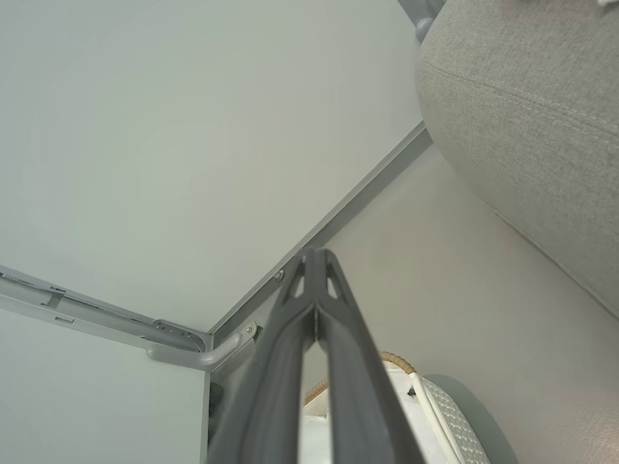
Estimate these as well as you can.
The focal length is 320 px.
depth of the surface at (220, 109)
Reply in plain English. The surface at (220, 109) sits about 59.1 centimeters away.
depth of the surface at (297, 15)
Reply in plain English. The surface at (297, 15) sits about 52.6 centimeters away.
depth of the surface at (35, 274)
Reply in plain English. The surface at (35, 274) sits about 71.4 centimeters away.
